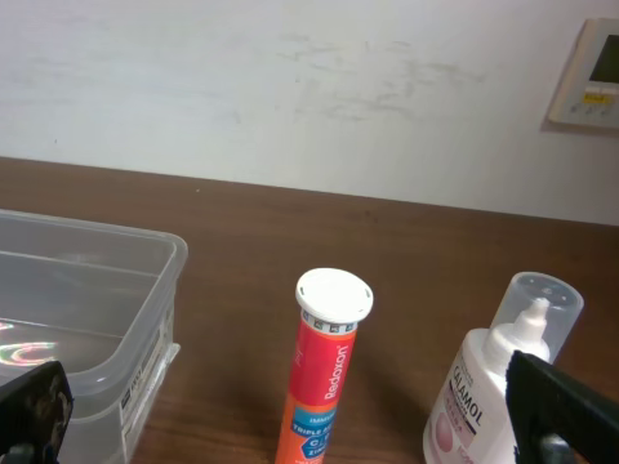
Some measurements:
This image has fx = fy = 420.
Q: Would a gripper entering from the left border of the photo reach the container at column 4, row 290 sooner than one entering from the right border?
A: Yes.
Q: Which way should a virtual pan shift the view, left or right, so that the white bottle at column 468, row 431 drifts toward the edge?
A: Left.
